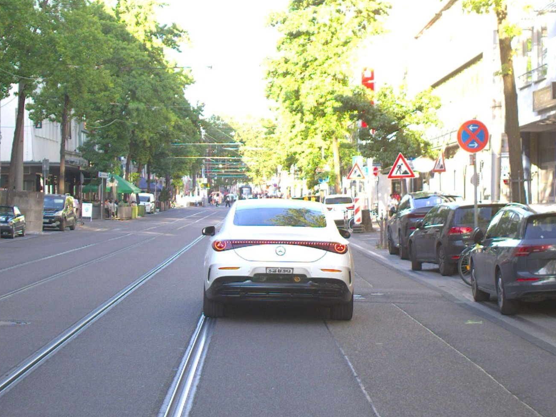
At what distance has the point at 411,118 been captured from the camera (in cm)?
4485

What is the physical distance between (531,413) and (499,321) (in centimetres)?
796

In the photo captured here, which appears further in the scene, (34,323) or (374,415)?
(34,323)

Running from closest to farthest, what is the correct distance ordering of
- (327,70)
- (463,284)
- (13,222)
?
(463,284)
(13,222)
(327,70)

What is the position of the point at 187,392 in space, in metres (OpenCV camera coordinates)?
(-0.71, 1.43, 11.42)

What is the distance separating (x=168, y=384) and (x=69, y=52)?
49.1 meters

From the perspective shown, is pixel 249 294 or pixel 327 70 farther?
pixel 327 70

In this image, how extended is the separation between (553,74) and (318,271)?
28676 mm

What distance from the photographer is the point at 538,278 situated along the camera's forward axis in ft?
60.5

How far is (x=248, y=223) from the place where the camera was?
56.2ft

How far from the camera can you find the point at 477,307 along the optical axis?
20.7 metres

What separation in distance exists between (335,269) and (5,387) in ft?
19.0

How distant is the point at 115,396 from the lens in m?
11.0

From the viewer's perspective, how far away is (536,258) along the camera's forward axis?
18.5 m

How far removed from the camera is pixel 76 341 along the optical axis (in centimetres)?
1535

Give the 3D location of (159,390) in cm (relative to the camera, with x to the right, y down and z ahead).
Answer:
(-92, 141, 1133)

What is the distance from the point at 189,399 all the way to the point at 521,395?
260cm

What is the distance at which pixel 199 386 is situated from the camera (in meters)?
11.7

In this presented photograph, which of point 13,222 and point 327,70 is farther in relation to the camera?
point 327,70

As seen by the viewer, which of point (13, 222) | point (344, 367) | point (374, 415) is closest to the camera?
point (374, 415)

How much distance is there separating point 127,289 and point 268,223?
6469mm

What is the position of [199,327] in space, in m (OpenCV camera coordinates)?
(-0.90, 1.35, 16.63)

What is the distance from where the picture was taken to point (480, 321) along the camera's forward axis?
18.3 meters
